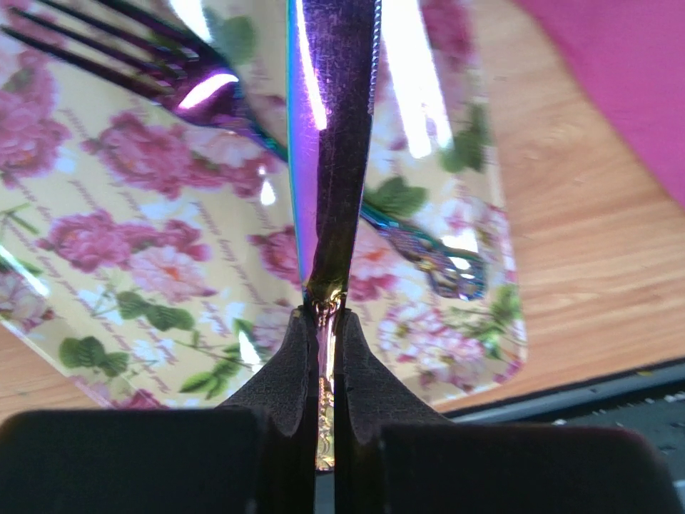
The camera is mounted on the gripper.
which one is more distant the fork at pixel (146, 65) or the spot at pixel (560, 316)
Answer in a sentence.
From the camera's viewpoint, the farther of the fork at pixel (146, 65) and the spot at pixel (560, 316) is the spot at pixel (560, 316).

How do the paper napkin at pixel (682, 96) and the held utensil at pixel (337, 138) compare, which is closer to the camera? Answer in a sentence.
Of the paper napkin at pixel (682, 96) and the held utensil at pixel (337, 138), the one in front from the camera's view is the held utensil.

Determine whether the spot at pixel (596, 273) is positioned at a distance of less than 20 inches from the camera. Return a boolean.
True

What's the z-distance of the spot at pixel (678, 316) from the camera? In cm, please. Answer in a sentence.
Relative to the camera, the spot at pixel (678, 316) sits at a depth of 25.7 centimeters.

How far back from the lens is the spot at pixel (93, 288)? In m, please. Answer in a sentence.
The camera is separated from the spot at pixel (93, 288) by 0.205 meters.

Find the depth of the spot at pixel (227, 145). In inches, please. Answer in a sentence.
The spot at pixel (227, 145) has a depth from the camera of 6.7 inches.

